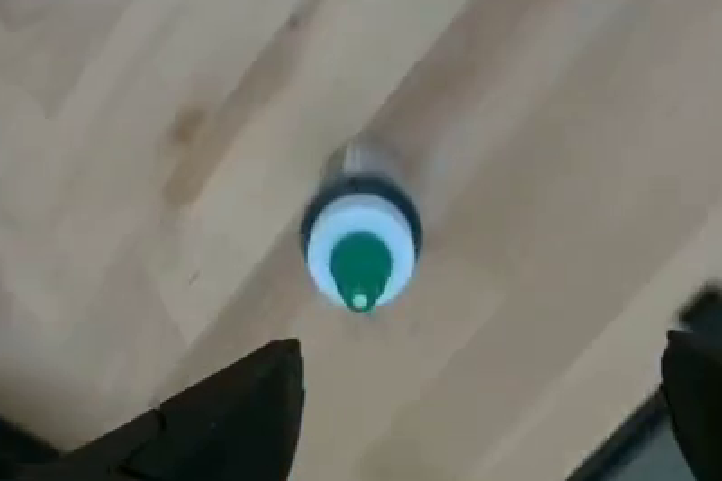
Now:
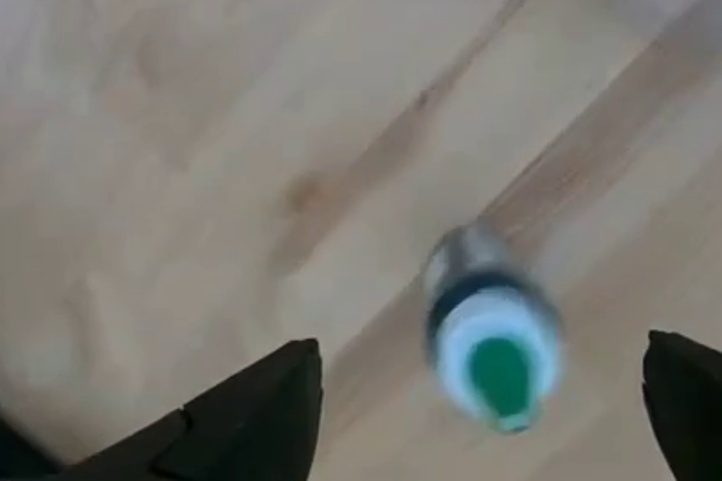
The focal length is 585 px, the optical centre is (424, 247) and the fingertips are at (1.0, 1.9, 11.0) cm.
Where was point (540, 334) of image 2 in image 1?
[401, 228]
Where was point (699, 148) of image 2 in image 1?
[561, 51]
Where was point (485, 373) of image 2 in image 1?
[341, 263]
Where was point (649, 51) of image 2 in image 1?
out of view
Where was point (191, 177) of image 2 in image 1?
[70, 121]
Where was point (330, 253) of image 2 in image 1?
[224, 180]
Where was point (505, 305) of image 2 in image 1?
[366, 205]
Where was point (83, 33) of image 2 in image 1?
out of view
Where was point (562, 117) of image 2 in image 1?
[432, 28]
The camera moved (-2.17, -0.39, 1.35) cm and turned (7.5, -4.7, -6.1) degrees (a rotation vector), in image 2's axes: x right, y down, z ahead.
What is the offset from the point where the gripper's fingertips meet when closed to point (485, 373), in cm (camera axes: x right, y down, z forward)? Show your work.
Same point in image 1: (341, 263)
Lens distortion: small
Corrected for the turn = (341, 263) rotated by (-7.5, 4.7, 6.1) degrees = (383, 333)
Shift in x = 383 - 485 = -102 px
Pixels from centre = 383 - 424 = -41 px
Depth = (focal length * move right - pixels from centre * move ahead) / shift = (585 * (-2.17) - (-41) * 1.35) / (-102) = (-1269.45 - (-55.35)) / (-102) = -1214.1 / (-102) = 11.9 cm
Right of the camera = (x - centre x) * depth / focal length = (485 - 424) * 11.9 / 585 = 1.2 cm
Down from the camera = (y - centre y) * depth / focal length = (373 - 247) * 11.9 / 585 = 2.6 cm
Offset = (right, down, depth) - fingertips = (1.2, 2.6, 11.9) - (1.0, 1.9, 11.0) = (0.2, 0.7, 0.9) cm
Would closing now pinch that exact spot? maybe
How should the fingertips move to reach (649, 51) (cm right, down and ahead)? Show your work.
Same point in image 1: out of view, so can't triangulate
Depth by eye: about 20.9 cm
Right of the camera = (x - centre x) * depth / focal length = (649 - 424) * 20.9 / 585 = 8.0 cm
Down from the camera = (y - centre y) * depth / focal length = (51 - 247) * 20.9 / 585 = -7.0 cm
Offset = (right, down, depth) - fingertips = (8.0, -7.0, 20.9) - (1.0, 1.9, 11.0) = (7.0, -8.9, 9.9) cm
Would closing now pinch that exact spot? no
